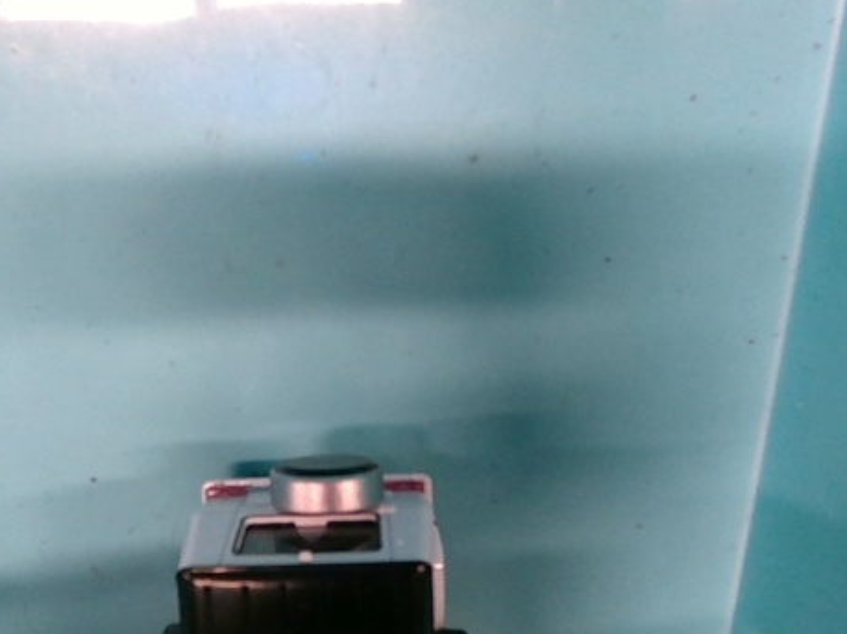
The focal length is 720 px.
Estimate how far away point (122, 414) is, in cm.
16.1
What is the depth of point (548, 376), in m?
0.164
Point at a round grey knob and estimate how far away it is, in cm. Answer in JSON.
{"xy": [324, 483], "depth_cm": 13.2}
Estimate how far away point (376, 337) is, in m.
0.158
